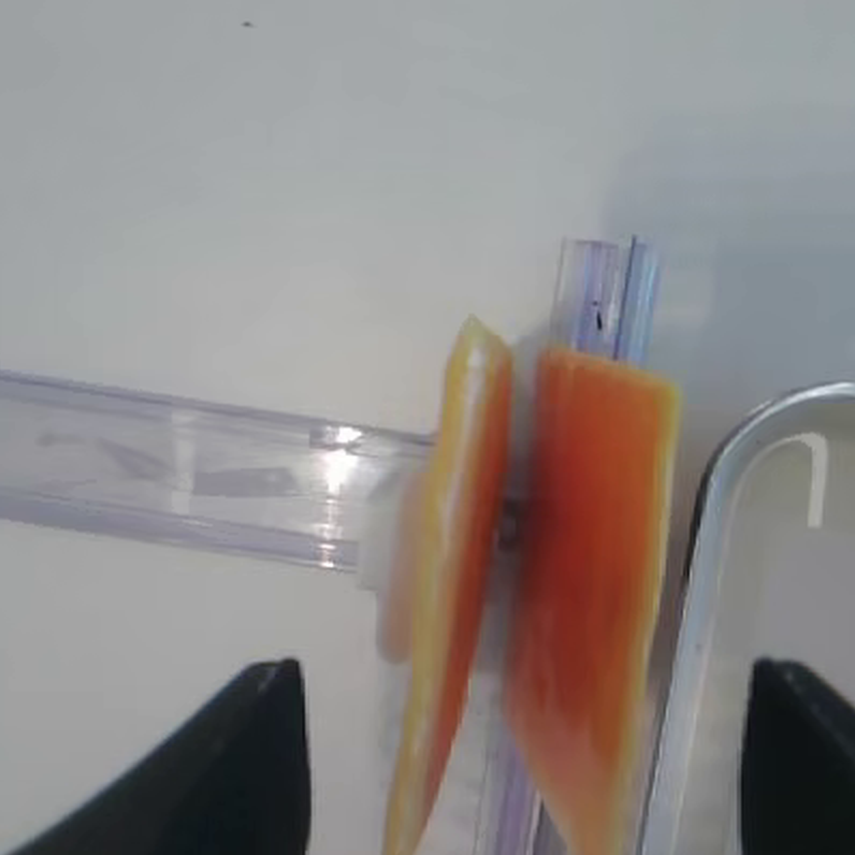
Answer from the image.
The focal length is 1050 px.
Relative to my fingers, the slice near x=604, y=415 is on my right.
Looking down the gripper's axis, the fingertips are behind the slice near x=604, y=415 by 7 cm.
